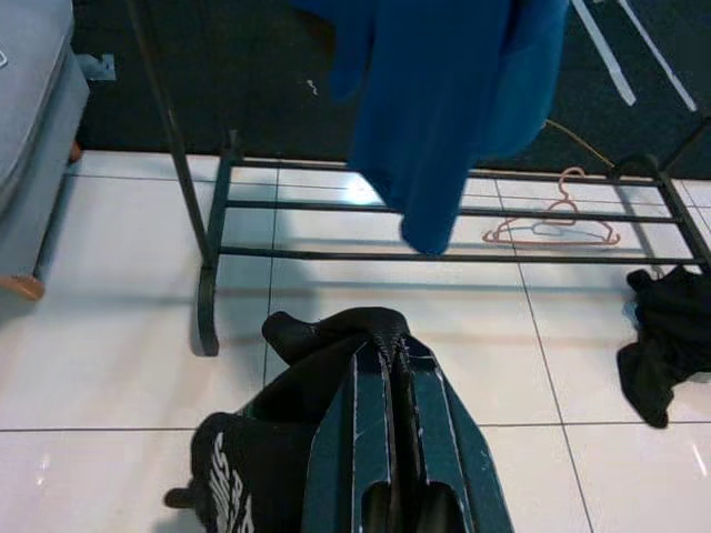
Q: In the actual world, point (216, 352) is how far from point (614, 328)?
a: 0.84 metres
b: 0.18 metres
c: 0.50 metres
d: 0.30 metres
A: a: 0.84 metres
Q: In the actual world, point (518, 312) is how far from point (289, 177)?
a: 1.94 metres
b: 0.34 metres
c: 0.61 metres
d: 1.08 metres
A: c: 0.61 metres
Q: In the actual world, point (94, 475) is how far from point (192, 218)?
a: 0.44 metres
b: 0.30 metres
A: a: 0.44 metres
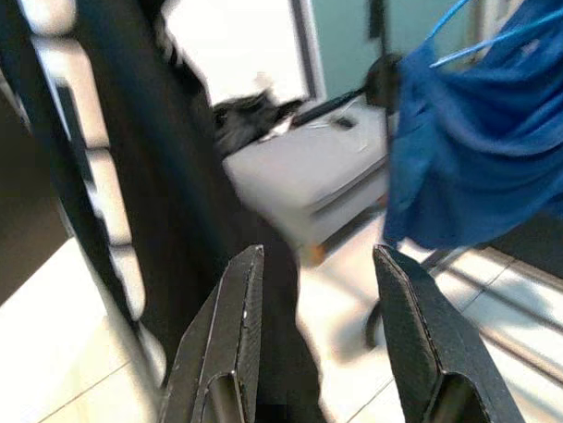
Q: In the actual world, point (442, 67) is how far from point (60, 417)?
a: 0.57 metres
b: 1.22 metres
A: b: 1.22 metres
Q: In the actual world, point (456, 355) is how far from point (192, 402)? Give it in meters.
A: 0.05 metres.
Q: In the actual world, point (529, 34) is how far from point (434, 421)?
a: 0.55 metres
b: 0.97 metres
c: 1.73 metres
A: a: 0.55 metres
